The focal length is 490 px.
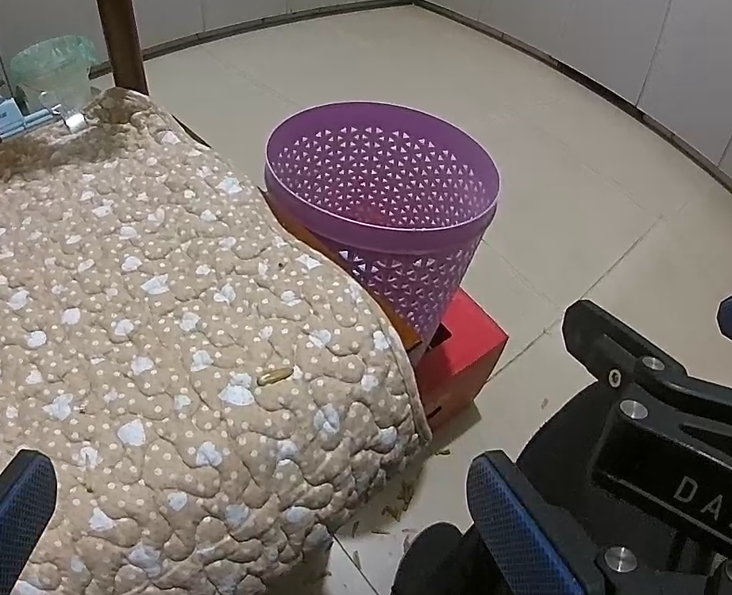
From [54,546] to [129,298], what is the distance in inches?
5.99

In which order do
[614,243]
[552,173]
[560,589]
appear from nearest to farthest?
[560,589] < [614,243] < [552,173]

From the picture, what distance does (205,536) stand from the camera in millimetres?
200

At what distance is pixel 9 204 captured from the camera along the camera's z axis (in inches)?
12.71

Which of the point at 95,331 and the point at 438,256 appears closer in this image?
the point at 95,331

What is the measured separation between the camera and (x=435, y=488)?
2.134ft

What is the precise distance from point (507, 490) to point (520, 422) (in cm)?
69.4

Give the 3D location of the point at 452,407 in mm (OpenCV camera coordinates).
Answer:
(127, 152, 675)

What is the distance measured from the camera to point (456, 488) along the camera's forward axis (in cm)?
65.5

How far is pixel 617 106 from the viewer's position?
1648 millimetres

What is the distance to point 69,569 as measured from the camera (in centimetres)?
16.6

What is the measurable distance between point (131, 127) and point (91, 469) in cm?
32.2

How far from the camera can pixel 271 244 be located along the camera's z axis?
30.1 cm

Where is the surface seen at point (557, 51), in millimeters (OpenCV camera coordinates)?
(834, -988, 1720)

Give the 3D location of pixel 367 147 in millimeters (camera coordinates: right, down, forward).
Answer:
(5, -161, 511)

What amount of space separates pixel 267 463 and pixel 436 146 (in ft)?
1.240

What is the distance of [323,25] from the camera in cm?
177.0

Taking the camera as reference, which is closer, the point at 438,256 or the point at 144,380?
the point at 144,380

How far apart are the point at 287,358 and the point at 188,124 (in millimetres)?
1143

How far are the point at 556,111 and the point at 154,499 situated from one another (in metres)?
1.677

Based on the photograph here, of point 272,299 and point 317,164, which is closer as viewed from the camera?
point 272,299

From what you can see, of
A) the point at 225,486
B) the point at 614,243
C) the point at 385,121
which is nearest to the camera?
the point at 225,486

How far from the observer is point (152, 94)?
1.285 metres
